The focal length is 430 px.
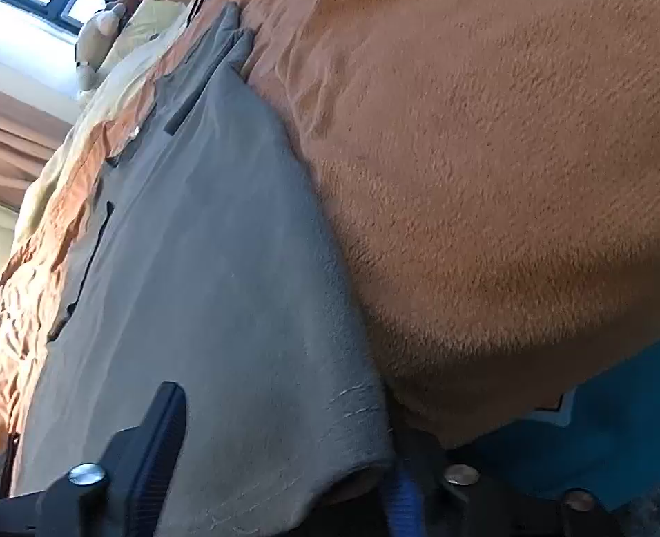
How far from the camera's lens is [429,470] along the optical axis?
8.1 centimetres

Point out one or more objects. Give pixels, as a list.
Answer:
- grey garment [208, 260]

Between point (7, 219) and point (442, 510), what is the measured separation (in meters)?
2.097

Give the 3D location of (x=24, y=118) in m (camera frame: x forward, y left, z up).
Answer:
(1.367, 1.167, 0.608)

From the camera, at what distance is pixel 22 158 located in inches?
57.01

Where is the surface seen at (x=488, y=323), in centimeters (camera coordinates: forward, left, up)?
(9.5, -3.6, -1.2)

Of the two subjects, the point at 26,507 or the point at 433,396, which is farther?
the point at 433,396

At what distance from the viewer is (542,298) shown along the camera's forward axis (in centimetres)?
8.7

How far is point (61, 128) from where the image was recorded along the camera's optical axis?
1467 millimetres

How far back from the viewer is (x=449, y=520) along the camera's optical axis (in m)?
0.070

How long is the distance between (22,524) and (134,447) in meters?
0.031

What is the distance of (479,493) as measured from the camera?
7.2cm

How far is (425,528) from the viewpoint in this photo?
0.222 ft

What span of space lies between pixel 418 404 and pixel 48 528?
9.0 cm

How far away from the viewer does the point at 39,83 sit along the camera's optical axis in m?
1.365
